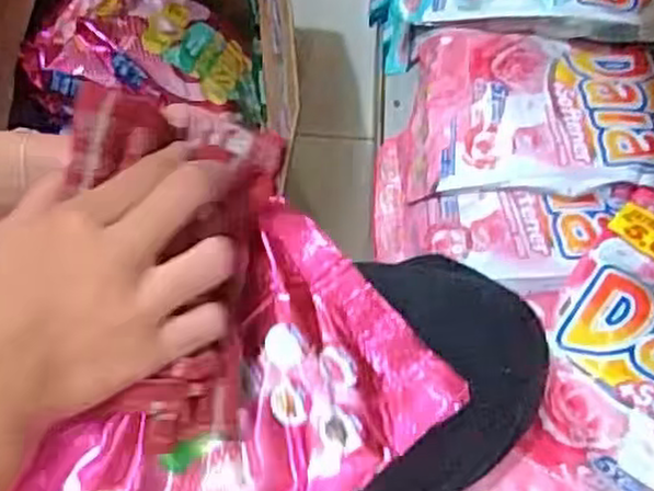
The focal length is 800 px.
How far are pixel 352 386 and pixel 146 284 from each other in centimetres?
10.4

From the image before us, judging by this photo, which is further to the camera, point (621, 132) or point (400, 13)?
point (400, 13)

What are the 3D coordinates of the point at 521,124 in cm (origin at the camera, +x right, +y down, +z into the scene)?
(13.5, -8.4, 57.7)

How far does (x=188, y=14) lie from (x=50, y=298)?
76.6 cm

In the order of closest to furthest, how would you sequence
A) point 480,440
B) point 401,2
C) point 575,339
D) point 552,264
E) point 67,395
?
point 67,395 → point 480,440 → point 575,339 → point 552,264 → point 401,2

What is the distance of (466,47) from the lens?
62.8cm

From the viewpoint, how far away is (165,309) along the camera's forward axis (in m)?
0.301

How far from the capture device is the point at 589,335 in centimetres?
46.7

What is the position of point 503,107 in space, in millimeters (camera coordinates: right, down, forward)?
(124, -98, 586)

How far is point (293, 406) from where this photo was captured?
0.343m

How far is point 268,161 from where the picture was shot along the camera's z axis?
37.0 centimetres

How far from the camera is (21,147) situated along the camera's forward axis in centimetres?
36.5

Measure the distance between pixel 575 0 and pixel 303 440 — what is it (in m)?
0.409

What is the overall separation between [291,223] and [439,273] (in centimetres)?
8.9

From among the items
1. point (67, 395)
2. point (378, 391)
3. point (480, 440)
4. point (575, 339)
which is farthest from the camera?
point (575, 339)

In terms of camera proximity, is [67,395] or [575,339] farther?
[575,339]

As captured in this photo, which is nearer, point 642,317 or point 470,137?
point 642,317

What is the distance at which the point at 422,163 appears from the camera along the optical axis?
594 mm

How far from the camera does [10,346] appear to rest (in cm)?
29.0

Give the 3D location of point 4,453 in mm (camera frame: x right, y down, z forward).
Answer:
(-120, 78, 286)

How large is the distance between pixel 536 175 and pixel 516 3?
14.5cm

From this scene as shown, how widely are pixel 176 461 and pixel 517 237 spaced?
30.3 cm

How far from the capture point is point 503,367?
0.426m
